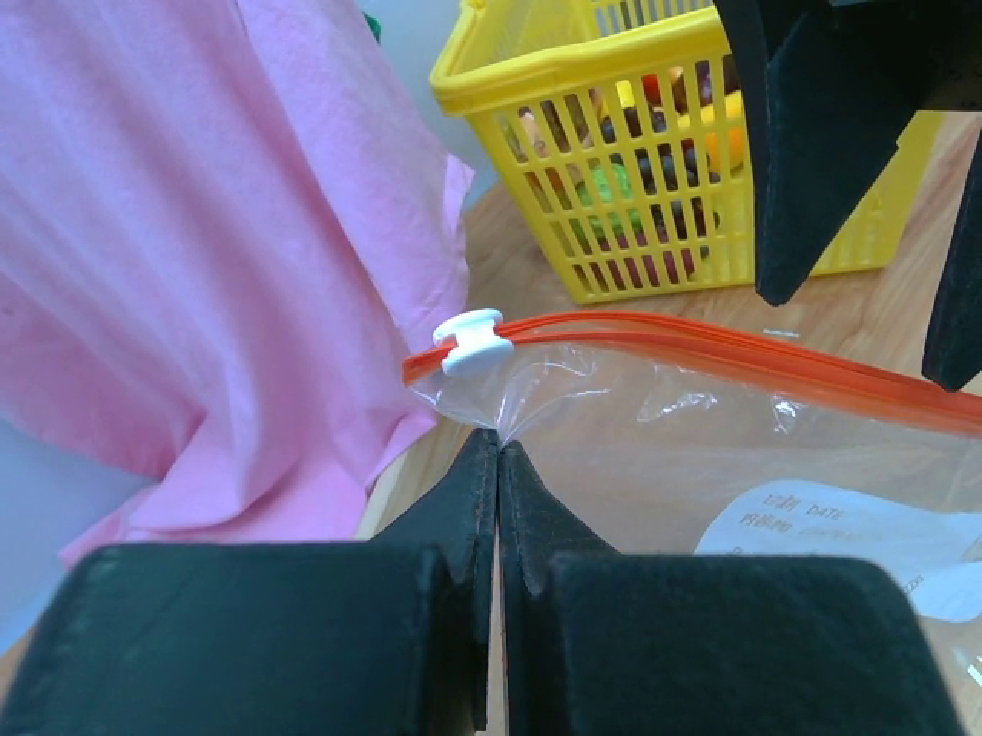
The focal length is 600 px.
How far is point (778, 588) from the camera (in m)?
0.033
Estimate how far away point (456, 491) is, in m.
0.103
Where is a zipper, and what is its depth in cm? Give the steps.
Pixel: (813, 376)
Edges: (738, 383), (748, 335)
Apparent span = sqrt((748 - 738)**2 + (383 - 335)**2) = 49 px
Actual span ~ 1.2 cm
Distance = focal length * actual span / apparent span = 600 * 1.2 / 49 = 14.7 cm
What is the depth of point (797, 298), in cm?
47.2
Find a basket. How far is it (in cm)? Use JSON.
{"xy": [577, 91], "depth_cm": 35.7}
